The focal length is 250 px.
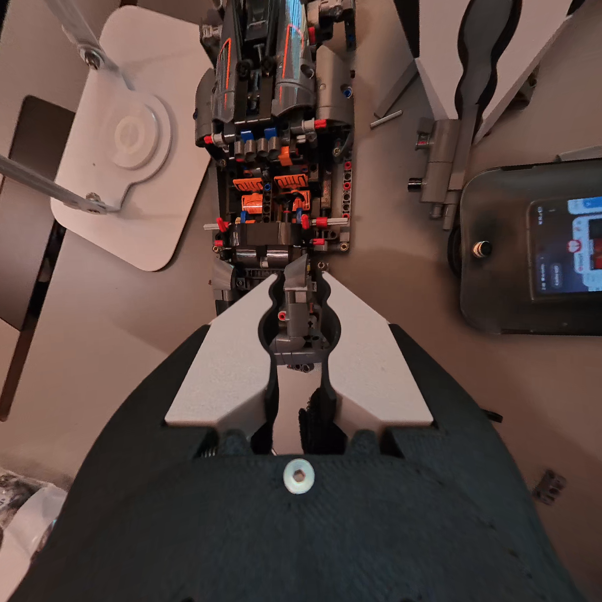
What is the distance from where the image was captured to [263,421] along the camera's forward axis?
0.242 feet

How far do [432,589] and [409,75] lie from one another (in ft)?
0.873

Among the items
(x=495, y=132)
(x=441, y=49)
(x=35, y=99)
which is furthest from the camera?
(x=35, y=99)

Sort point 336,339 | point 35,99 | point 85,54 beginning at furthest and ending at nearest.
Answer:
point 35,99 > point 85,54 > point 336,339

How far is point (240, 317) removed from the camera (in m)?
0.098

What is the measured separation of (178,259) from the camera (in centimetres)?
24.7

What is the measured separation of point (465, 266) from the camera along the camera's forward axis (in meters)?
0.170

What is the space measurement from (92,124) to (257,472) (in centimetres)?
36.4

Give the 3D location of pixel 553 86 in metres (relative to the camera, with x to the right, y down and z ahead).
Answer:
(0.173, -0.147, 0.173)

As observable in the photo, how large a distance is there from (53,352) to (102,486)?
1.114 feet

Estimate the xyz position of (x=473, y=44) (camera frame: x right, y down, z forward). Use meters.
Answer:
(0.125, -0.186, 0.183)

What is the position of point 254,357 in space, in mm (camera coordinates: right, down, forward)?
(-15, 18, 80)

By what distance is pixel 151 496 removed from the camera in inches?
1.83

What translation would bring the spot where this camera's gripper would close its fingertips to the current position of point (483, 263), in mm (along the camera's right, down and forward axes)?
(122, -9, 18)

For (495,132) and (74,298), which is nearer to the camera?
(495,132)

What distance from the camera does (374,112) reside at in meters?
0.198

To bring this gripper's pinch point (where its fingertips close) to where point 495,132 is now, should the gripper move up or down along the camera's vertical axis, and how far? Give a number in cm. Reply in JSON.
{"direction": "up", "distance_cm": 10.6}

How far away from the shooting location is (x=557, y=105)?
17.3 centimetres

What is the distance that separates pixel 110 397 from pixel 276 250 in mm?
251

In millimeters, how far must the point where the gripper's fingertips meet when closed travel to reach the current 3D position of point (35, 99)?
386

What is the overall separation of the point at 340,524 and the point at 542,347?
21.3 cm

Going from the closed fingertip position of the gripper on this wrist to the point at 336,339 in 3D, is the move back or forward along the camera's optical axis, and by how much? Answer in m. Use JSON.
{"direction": "back", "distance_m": 0.063}

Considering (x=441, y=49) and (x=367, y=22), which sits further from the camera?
(x=367, y=22)

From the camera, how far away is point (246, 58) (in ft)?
0.538

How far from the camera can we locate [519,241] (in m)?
0.165

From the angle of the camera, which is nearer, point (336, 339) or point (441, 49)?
point (336, 339)

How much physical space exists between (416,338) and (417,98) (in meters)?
0.184
